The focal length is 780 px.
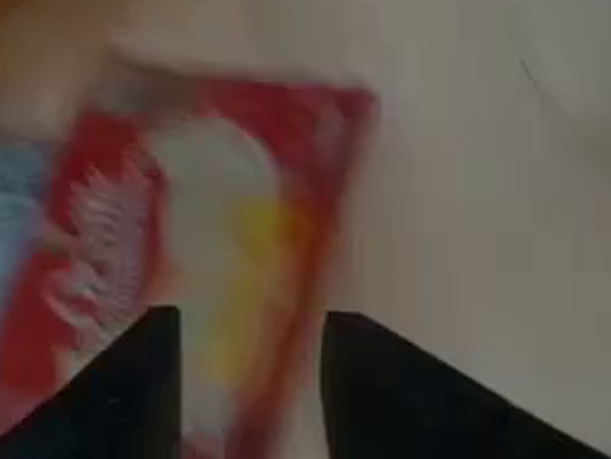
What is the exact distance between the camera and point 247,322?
249mm

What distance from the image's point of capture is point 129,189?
0.27 metres

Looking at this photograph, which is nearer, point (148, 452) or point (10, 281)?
point (148, 452)

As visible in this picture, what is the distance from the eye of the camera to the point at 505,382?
235 millimetres

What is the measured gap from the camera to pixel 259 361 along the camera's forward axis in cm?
24.5

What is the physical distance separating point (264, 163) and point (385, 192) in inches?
1.63

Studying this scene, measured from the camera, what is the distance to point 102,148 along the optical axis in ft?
0.91

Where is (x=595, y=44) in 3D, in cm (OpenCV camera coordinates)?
(9.2, -6.0, 26.6)

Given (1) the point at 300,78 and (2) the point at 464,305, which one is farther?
(1) the point at 300,78

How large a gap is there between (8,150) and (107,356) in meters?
0.23

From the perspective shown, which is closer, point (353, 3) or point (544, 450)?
point (544, 450)

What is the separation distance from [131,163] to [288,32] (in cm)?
7.7

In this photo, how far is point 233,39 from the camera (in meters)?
0.30

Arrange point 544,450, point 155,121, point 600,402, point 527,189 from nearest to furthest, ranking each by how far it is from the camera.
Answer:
point 544,450
point 600,402
point 527,189
point 155,121

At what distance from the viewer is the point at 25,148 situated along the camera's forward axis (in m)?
0.29

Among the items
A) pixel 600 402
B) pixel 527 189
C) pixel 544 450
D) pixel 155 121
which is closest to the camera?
pixel 544 450

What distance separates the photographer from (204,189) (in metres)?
0.27

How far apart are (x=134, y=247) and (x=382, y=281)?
83mm

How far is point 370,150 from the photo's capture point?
0.27 metres

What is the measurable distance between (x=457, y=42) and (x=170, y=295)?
0.429ft

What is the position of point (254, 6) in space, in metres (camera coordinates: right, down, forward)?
(-0.020, -0.086, 0.300)

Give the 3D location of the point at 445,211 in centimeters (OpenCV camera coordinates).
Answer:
(4.3, -0.6, 25.7)

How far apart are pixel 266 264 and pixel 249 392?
0.04 meters
